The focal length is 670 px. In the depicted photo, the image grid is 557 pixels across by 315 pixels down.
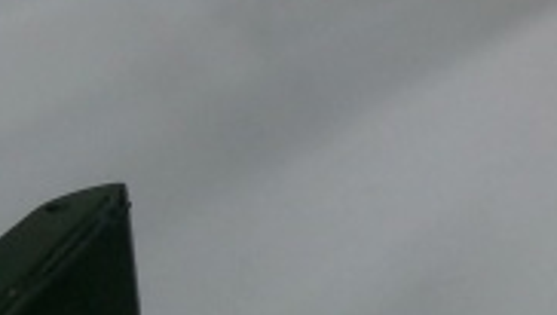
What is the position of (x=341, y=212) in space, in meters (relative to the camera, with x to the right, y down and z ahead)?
(0.017, 0.014, 0.172)

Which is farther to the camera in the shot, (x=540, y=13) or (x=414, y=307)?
(x=540, y=13)

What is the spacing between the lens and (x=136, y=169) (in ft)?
0.60

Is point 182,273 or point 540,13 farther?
point 540,13

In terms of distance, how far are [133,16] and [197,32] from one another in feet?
0.07

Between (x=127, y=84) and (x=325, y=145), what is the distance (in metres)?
0.06

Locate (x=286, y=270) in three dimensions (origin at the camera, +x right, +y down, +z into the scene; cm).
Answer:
(0.2, 2.8, 16.1)

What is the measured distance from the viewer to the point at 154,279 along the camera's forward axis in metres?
0.16

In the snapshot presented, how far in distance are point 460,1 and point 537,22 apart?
0.03 metres

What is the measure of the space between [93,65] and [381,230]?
0.10 metres

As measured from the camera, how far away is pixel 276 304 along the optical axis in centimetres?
15.6

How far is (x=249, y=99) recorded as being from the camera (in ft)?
0.65

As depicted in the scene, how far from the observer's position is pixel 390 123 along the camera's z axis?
192 mm

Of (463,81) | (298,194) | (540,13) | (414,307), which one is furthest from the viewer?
(540,13)

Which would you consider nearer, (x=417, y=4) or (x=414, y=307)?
(x=414, y=307)

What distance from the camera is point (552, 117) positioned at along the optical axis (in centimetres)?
19.4

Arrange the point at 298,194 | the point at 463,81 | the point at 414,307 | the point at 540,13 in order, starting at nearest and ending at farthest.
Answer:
the point at 414,307 < the point at 298,194 < the point at 463,81 < the point at 540,13

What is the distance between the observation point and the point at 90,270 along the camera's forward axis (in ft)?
0.27

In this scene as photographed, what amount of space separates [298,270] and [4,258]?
94mm

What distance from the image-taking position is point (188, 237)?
0.17 metres

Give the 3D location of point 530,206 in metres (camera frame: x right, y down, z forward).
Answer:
(0.068, 0.013, 0.173)

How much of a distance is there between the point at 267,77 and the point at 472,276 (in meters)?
0.09

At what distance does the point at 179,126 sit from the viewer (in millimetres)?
192
